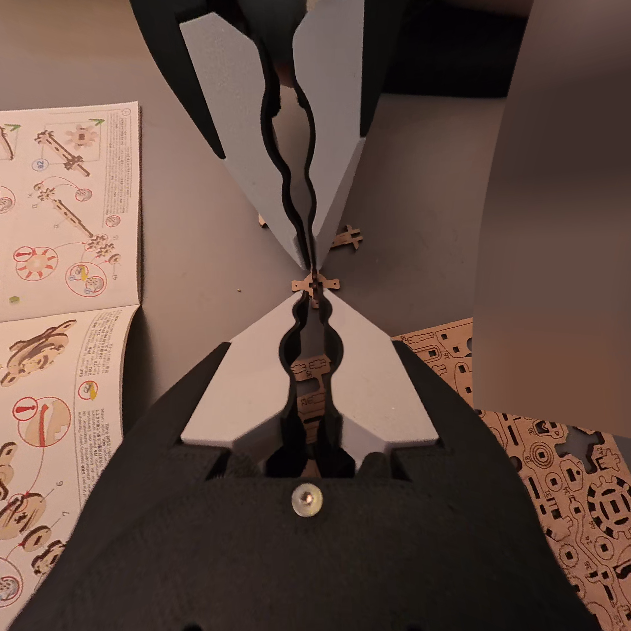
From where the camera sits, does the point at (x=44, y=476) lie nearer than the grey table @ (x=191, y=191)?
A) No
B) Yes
B
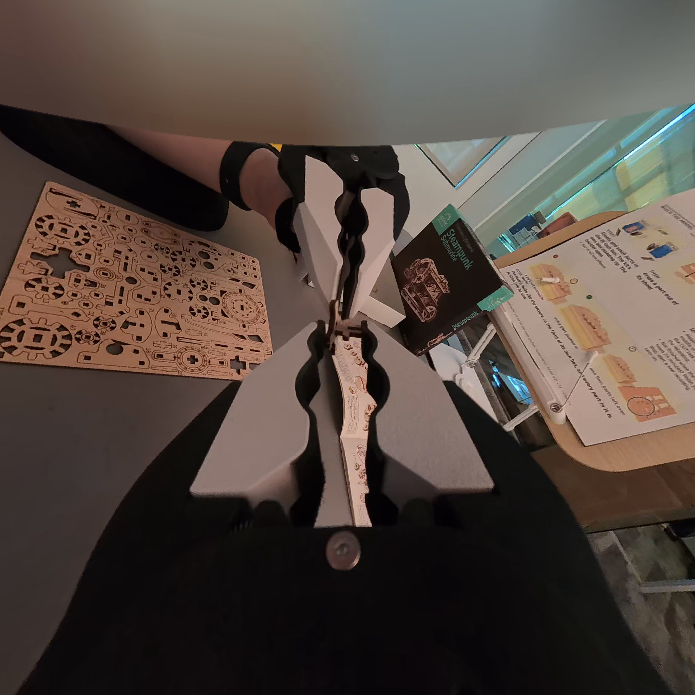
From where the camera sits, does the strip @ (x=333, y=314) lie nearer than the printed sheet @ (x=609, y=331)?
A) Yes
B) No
A
